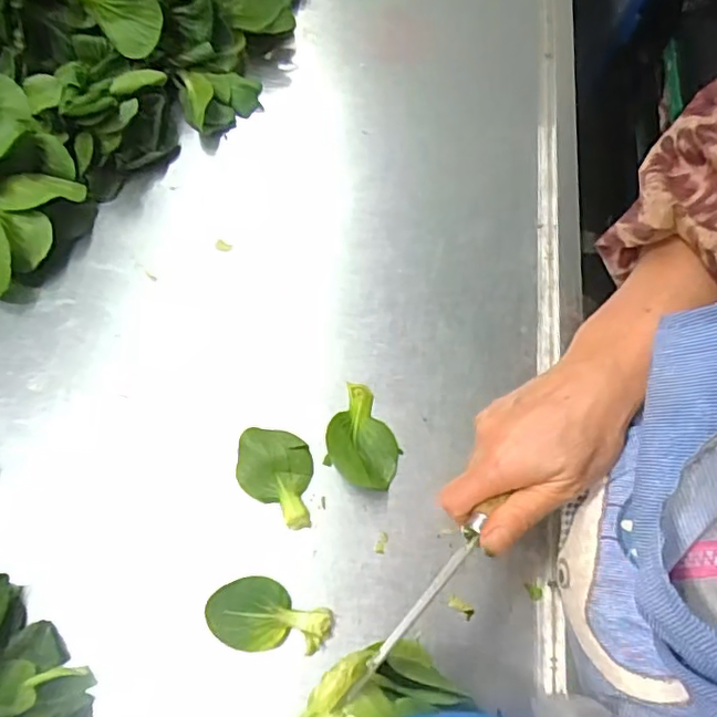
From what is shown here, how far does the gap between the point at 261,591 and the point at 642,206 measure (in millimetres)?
328

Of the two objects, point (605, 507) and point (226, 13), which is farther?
point (226, 13)

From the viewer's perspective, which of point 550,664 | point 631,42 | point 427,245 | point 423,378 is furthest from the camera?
point 631,42

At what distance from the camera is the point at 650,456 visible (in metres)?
0.27

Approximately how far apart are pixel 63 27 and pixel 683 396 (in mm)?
548

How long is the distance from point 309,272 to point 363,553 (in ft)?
0.72

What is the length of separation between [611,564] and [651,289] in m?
0.15

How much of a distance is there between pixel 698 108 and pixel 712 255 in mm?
92

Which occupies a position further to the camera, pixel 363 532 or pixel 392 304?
pixel 392 304

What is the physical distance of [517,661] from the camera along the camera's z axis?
40.1 centimetres

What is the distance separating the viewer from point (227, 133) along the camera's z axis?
55.9 centimetres

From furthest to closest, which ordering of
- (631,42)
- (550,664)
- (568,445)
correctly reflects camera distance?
(631,42) → (550,664) → (568,445)

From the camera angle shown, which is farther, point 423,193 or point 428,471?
point 423,193

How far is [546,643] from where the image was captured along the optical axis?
0.40 meters

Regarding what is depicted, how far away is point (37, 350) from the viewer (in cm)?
47.0

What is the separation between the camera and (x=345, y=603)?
41.2 cm

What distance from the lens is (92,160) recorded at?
1.672 ft

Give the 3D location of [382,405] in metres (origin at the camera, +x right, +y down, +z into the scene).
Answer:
(0.017, 0.035, 0.465)

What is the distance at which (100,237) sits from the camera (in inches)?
20.11

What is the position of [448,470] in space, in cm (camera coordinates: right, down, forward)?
(6.4, 8.0, 45.0)

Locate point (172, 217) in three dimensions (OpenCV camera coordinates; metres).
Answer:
(-0.154, -0.116, 0.521)

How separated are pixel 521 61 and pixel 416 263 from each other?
33.8 cm

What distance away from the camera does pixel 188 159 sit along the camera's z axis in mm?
546
